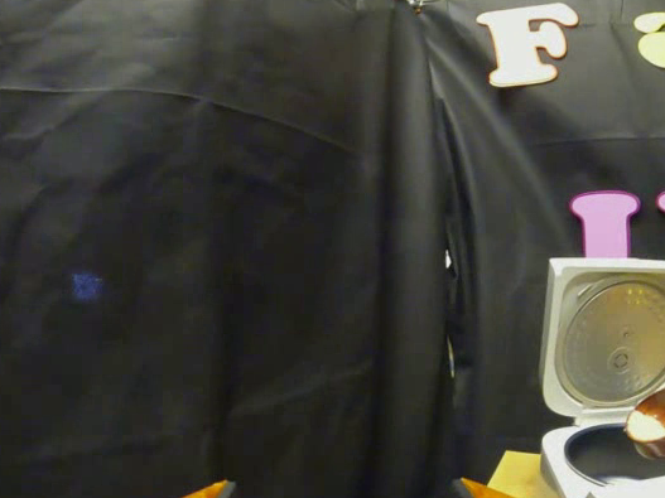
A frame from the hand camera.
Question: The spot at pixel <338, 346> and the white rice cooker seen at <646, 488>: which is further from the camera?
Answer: My answer is the spot at pixel <338, 346>.

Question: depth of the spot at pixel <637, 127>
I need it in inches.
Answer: Depth: 25.4 in.

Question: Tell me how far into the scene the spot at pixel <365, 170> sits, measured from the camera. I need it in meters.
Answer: Around 0.673 m.

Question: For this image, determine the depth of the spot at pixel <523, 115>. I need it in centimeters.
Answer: Maybe 83.9 cm.

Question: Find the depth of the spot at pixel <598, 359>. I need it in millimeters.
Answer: Maybe 440 mm.

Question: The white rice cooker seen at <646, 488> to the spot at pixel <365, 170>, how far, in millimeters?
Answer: 639 mm

